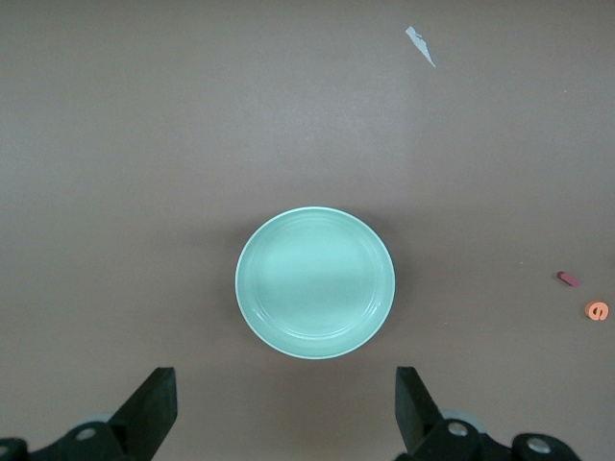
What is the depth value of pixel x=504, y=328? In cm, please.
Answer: 49.5 centimeters
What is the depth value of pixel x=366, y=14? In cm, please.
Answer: 42.9 centimeters
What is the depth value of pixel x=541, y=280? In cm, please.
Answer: 48.2 centimeters
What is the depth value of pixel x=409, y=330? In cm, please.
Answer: 49.7 centimeters
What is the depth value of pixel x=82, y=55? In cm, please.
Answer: 44.0 centimeters
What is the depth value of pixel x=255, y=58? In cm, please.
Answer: 43.9 centimeters
